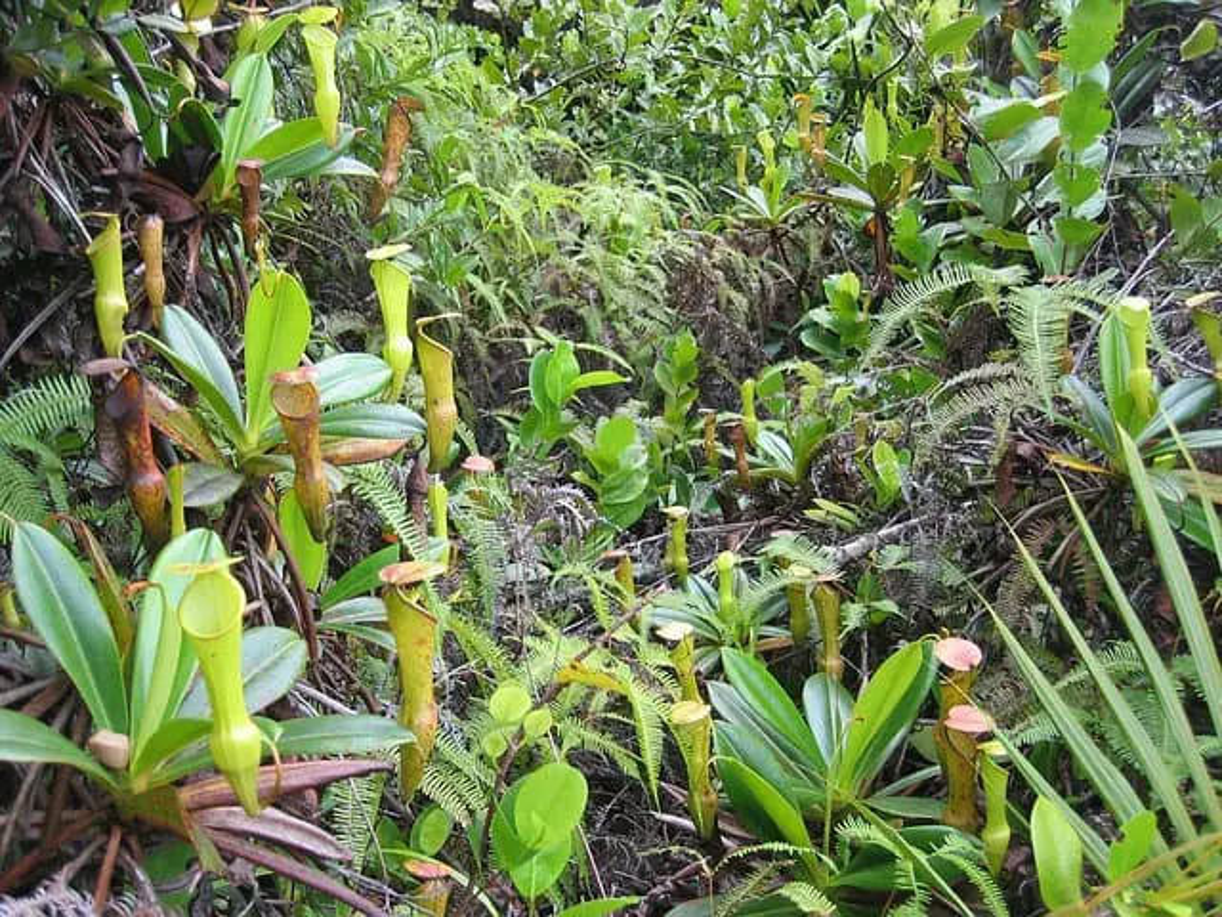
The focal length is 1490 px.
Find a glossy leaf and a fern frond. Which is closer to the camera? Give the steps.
Glossy leaf: pixel (165, 635), depth: about 92.2 cm
Fern frond: pixel (930, 295), depth: about 173.1 cm
Comparison: 92.2 < 173.1
Answer: glossy leaf
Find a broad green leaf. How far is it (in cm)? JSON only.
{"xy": [304, 742], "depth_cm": 97.2}
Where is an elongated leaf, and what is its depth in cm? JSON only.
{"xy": [1119, 705], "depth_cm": 115.4}
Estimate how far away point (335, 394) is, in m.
1.142
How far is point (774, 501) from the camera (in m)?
1.863
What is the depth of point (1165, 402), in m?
1.405
